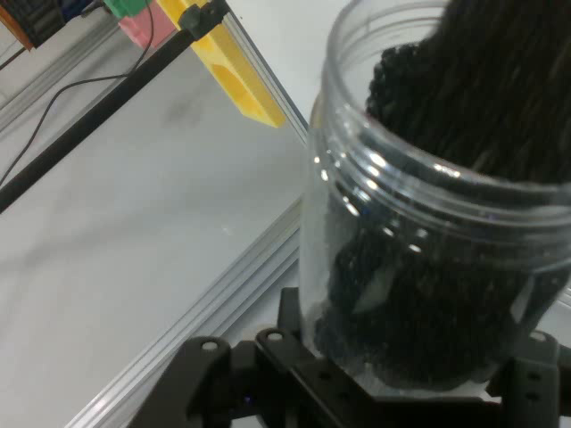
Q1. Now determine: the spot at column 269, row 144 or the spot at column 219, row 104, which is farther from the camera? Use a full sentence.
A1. Of the spot at column 269, row 144 and the spot at column 219, row 104, the one with the larger depth is the spot at column 219, row 104.

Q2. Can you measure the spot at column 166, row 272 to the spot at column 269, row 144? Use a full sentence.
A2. A straight line from the spot at column 166, row 272 to the spot at column 269, row 144 would be 1.3 ft long.

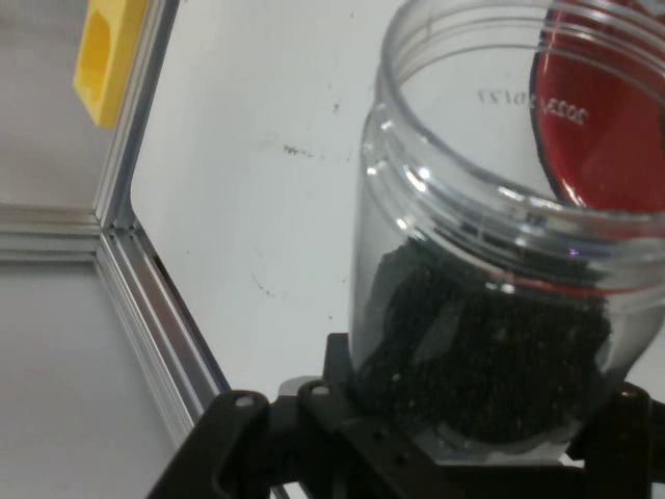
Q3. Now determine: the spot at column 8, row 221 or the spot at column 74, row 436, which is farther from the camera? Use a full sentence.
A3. Of the spot at column 8, row 221 and the spot at column 74, row 436, the one with the larger depth is the spot at column 8, row 221.

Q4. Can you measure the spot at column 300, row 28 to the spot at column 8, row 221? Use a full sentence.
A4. A straight line from the spot at column 300, row 28 to the spot at column 8, row 221 would be 1.9 ft long.

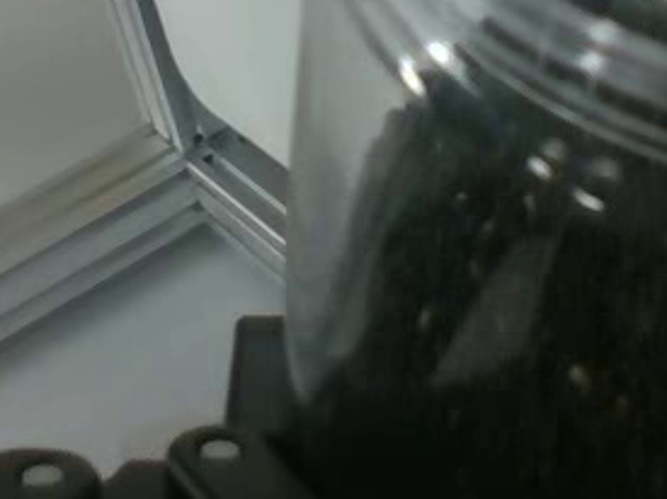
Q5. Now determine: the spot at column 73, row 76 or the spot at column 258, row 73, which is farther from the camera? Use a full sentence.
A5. Of the spot at column 73, row 76 and the spot at column 258, row 73, the one with the larger depth is the spot at column 73, row 76.

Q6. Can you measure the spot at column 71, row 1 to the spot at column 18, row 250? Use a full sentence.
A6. A straight line from the spot at column 71, row 1 to the spot at column 18, row 250 would be 1.3 ft long.

